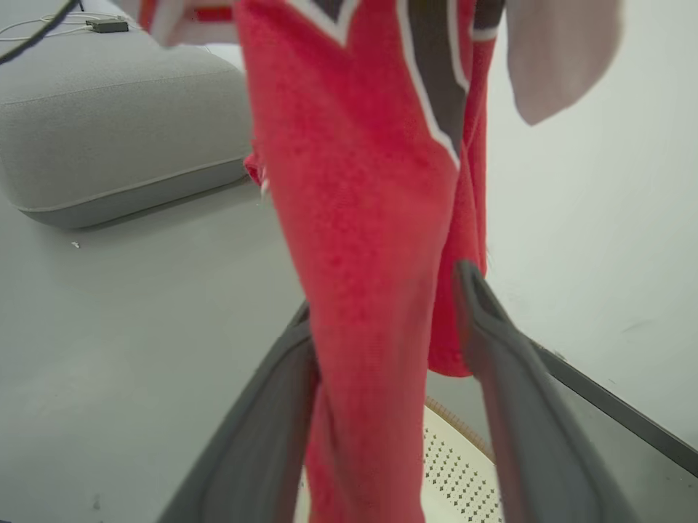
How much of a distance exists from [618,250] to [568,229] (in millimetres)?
68

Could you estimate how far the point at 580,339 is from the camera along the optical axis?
1.703ft

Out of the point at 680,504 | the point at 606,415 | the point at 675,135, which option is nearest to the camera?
the point at 675,135

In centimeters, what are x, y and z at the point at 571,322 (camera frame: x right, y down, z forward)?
(34.1, 9.5, 52.5)

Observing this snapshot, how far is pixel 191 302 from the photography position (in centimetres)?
56.0

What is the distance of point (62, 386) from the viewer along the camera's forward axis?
445mm

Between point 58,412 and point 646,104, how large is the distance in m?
0.748

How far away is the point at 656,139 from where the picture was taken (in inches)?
14.55

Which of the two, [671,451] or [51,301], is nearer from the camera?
[671,451]

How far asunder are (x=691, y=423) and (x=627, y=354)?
11.2cm

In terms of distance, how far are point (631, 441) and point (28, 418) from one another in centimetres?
77.2

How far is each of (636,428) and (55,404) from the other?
2.509ft

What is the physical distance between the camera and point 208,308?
21.77 inches

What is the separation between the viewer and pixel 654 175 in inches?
15.03

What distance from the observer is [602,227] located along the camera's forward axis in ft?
1.464

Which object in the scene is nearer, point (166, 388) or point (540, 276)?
point (166, 388)

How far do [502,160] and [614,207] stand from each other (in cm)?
17.2

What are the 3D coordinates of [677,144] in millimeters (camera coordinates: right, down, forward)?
(359, -128, 355)

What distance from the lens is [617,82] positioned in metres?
0.381

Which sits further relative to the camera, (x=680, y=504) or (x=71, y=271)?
(x=71, y=271)

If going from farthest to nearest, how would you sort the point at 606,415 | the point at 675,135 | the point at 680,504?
the point at 606,415 → the point at 680,504 → the point at 675,135

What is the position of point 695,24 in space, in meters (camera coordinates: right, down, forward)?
(0.343, -0.237, 0.310)

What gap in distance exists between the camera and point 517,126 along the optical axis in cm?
49.4
